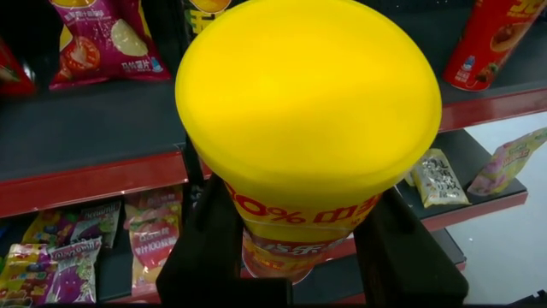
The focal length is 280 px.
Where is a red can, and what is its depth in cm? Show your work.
Pixel: (502, 18)
Edge pixels: (469, 21), (511, 51)
Span in the image = √((511 − 469)² + (51 − 21)²) = 52 px
Real span ≈ 6.7 cm
Depth = focal length × real span ÷ span in the image = 280 × 6.7 ÷ 52 = 36.1 cm
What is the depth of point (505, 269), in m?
1.200
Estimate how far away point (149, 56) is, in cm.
40.3
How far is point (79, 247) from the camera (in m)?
0.620
